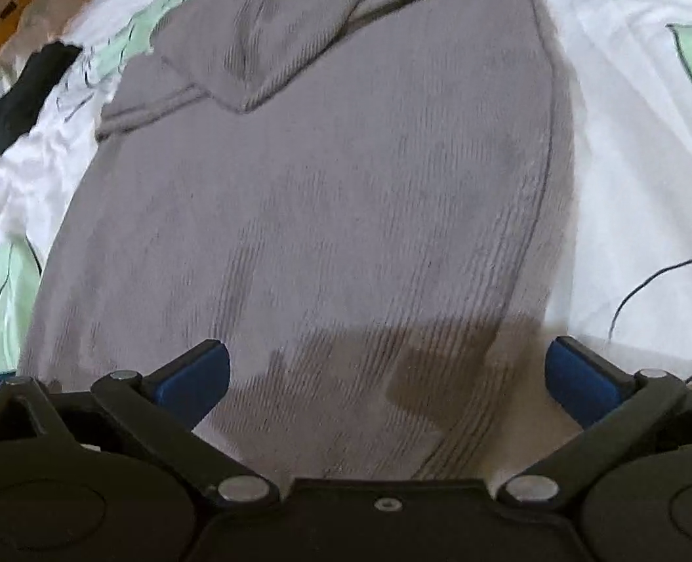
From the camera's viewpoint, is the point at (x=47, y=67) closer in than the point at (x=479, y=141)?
Nope
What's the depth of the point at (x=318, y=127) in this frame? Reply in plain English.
27.3 cm.
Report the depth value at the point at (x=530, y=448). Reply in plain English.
14.6 cm, roughly.
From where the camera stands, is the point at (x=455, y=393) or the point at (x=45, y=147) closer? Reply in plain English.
The point at (x=455, y=393).
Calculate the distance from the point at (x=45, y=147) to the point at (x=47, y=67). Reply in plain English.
Roughly 25.2 cm in a straight line.
